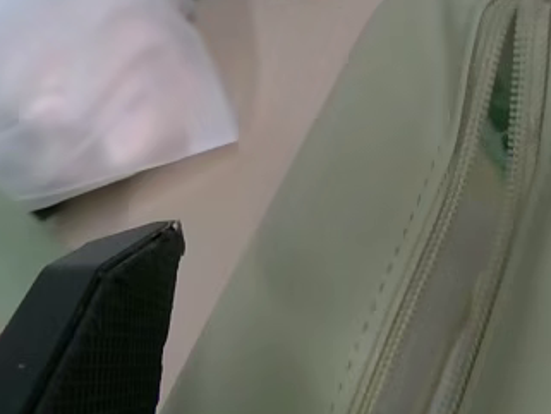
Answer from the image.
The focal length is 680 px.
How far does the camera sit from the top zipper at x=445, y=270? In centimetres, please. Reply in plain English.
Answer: The top zipper at x=445, y=270 sits 10.1 centimetres from the camera.
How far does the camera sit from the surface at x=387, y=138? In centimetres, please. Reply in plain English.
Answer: The surface at x=387, y=138 sits 12.2 centimetres from the camera.
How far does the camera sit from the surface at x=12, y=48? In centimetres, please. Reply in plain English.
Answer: The surface at x=12, y=48 sits 47.9 centimetres from the camera.
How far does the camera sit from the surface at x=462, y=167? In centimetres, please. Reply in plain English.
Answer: The surface at x=462, y=167 sits 10.8 centimetres from the camera.
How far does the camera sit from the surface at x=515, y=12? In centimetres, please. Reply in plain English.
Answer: The surface at x=515, y=12 sits 12.3 centimetres from the camera.
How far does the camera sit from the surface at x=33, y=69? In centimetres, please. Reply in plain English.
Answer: The surface at x=33, y=69 sits 46.0 centimetres from the camera.
